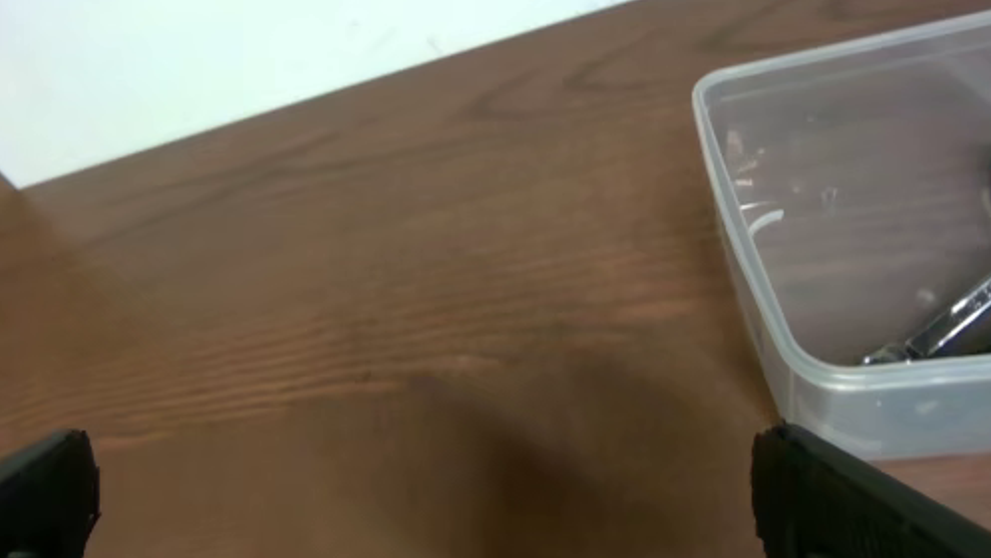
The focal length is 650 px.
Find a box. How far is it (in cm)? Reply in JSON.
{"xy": [854, 128], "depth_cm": 36.5}
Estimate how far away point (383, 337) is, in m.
0.421
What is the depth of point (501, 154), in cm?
51.0
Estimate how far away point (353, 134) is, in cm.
59.2
